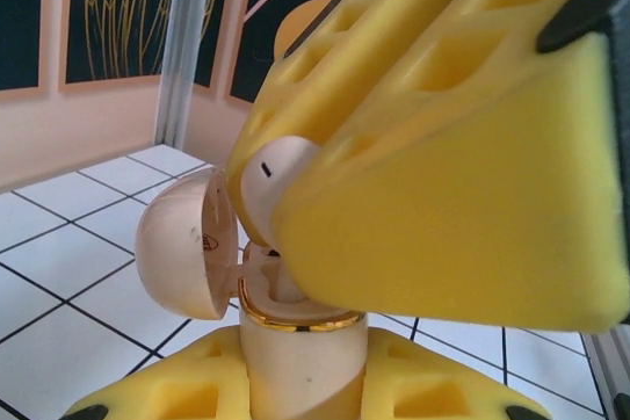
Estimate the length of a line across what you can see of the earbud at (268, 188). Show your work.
Real span ≈ 1.4 cm
Opposite edges: (253, 224), (291, 136)
Apparent span = √((291 − 253)² + (224 − 136)²) = 96 px
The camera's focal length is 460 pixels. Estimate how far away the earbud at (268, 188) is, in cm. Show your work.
Distance from the camera = focal length × real span / apparent span = 460 × 1.4 / 96 = 6.7 cm
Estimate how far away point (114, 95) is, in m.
0.726
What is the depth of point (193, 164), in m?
0.773
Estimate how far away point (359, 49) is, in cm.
7.6
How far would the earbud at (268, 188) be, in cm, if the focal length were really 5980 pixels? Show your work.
Distance from the camera = focal length × real span / apparent span = 5980 × 1.4 / 96 = 87.2 cm
